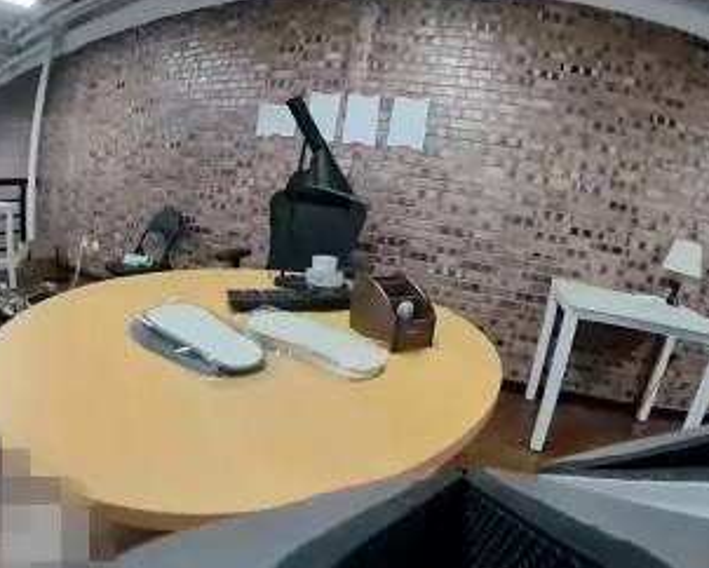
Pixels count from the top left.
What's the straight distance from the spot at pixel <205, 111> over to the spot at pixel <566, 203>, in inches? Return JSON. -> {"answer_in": 100.1}
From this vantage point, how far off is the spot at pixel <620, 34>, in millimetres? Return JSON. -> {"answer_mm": 1378}
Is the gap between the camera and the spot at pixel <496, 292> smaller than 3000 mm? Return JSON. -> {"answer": true}
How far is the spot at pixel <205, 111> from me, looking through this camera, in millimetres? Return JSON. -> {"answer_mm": 2512}
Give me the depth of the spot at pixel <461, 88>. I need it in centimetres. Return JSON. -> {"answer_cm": 180.2}
